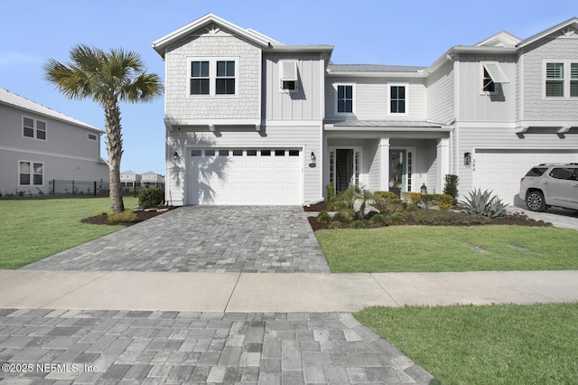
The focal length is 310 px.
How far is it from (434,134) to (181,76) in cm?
1153

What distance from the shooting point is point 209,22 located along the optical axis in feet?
43.4

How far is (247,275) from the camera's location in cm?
514

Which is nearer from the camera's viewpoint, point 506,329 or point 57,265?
point 506,329

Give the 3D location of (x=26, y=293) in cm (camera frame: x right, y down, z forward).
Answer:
(-358, 137, 427)

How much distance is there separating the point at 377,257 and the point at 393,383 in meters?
3.82

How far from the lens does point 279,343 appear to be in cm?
303

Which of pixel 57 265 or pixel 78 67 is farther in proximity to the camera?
pixel 78 67

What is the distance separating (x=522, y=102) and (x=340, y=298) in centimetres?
1410

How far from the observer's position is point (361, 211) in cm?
1002

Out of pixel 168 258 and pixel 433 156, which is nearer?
pixel 168 258

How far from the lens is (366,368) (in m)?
2.64

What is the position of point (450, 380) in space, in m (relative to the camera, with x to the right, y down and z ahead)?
(1.24, 1.44, 2.40)

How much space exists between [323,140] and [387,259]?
29.8 feet

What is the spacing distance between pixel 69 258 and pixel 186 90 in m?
9.35

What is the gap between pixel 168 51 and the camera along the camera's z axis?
44.4 feet

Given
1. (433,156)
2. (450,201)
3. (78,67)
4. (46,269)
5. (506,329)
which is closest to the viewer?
(506,329)

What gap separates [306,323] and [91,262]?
452cm

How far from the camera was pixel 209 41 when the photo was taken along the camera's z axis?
44.1 ft

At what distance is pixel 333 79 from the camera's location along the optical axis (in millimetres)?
15734

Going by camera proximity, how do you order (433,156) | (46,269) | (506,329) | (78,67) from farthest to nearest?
(433,156), (78,67), (46,269), (506,329)

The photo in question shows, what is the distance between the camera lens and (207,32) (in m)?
13.4

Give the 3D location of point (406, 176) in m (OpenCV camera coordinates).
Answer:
(6.04, -0.81, 16.05)
